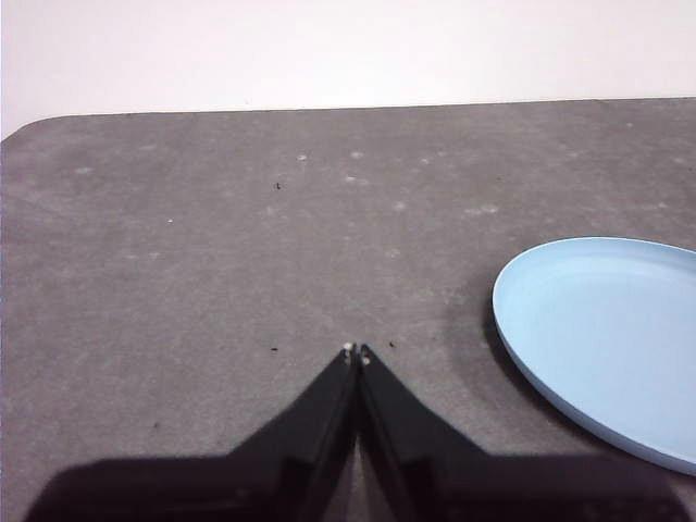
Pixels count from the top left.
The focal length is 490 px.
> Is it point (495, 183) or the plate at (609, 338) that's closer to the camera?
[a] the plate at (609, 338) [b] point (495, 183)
a
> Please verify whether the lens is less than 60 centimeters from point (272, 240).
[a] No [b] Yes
b
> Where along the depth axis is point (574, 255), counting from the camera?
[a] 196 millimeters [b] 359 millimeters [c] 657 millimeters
b
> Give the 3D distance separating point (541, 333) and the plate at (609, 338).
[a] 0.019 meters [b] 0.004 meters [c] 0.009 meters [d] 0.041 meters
d
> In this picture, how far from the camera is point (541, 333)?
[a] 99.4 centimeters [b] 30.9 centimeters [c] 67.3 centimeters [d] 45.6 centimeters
b
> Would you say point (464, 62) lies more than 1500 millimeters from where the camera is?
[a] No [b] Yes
a
